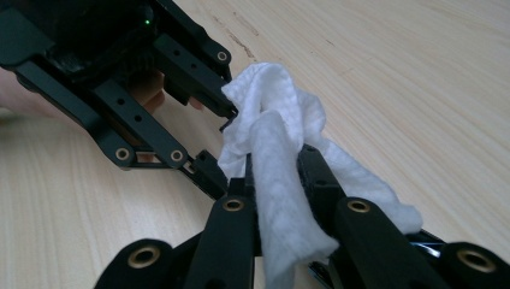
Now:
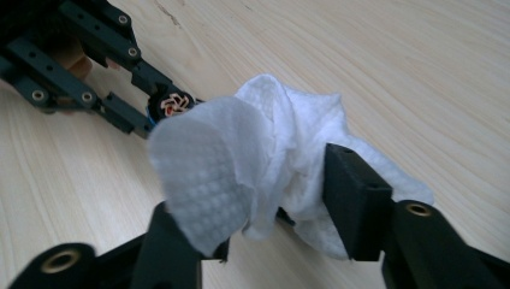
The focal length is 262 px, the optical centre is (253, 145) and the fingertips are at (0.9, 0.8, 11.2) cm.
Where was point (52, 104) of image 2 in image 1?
[134, 162]
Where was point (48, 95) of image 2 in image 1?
[133, 153]
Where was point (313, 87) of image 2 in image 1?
[418, 144]
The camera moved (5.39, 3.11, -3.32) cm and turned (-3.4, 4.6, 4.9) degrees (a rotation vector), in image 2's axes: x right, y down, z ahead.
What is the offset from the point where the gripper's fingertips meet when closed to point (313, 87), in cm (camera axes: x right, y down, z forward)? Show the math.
Same point in image 1: (418, 144)
Lens distortion: small
With the camera's turn undone = (418, 144) rotated by (3.4, -4.6, -4.9) degrees = (389, 116)
Shift in x = 389 - 313 = 76 px
Pixels from centre = 389 - 253 = 136 px
Depth = (focal length * move right - pixels from centre * move ahead) / shift = (262 * 5.39 - 136 * (-3.32)) / 76 = (1412.18 - (-451.52)) / 76 = 1863.7 / 76 = 24.5 cm
Right of the camera = (x - centre x) * depth / focal length = (313 - 253) * 24.5 / 262 = 5.6 cm
Down from the camera = (y - centre y) * depth / focal length = (87 - 145) * 24.5 / 262 = -5.4 cm
From the fingertips = (right, down, depth) - fingertips = (5.6, -5.4, 24.5) - (0.9, 0.8, 11.2) = (4.7, -6.2, 13.3) cm
Between the fingers? no
